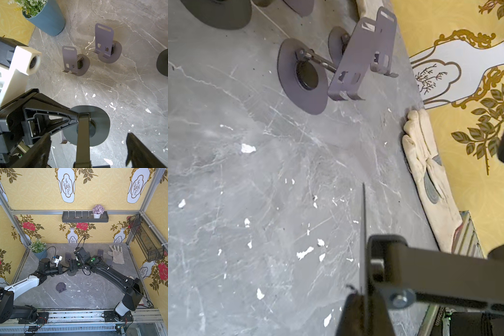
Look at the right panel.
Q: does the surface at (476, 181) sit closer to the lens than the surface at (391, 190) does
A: No.
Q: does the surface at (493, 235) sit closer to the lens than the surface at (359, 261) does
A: No.
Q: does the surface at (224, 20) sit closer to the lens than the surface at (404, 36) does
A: Yes.
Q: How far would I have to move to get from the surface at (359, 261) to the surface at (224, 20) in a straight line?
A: That's roughly 0.279 m.
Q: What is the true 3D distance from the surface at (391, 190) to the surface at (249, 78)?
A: About 0.270 m apart.
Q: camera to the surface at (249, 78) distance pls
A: 0.305 m from the camera.
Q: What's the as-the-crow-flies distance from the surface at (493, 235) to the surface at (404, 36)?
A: Roughly 0.486 m.
